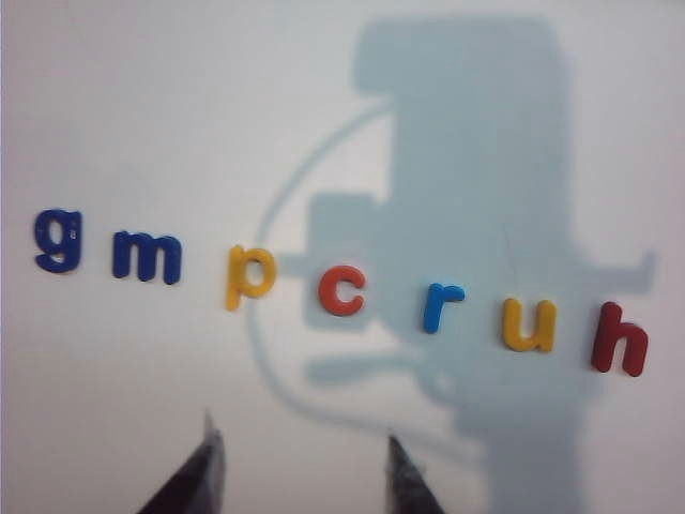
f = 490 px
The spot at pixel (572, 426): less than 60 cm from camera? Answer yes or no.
Yes.
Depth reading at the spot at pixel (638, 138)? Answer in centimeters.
Approximately 20.9 cm.
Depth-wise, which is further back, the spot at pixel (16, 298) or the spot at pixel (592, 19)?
The spot at pixel (16, 298).
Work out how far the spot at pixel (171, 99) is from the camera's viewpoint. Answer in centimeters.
Approximately 23.3 cm.
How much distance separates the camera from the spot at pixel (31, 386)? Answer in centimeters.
Approximately 26.5 cm.
